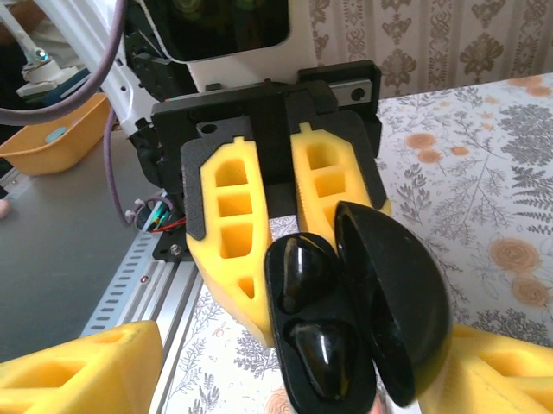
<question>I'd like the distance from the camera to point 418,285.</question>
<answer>Approximately 67 mm.</answer>
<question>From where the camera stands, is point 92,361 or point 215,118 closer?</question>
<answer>That's point 92,361.</answer>
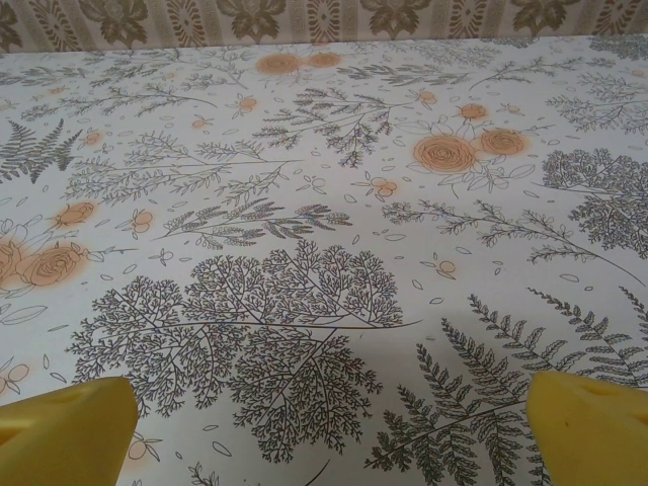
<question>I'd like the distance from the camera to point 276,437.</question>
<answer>Approximately 153 mm.</answer>
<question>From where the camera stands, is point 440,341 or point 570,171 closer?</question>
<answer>That's point 440,341.</answer>
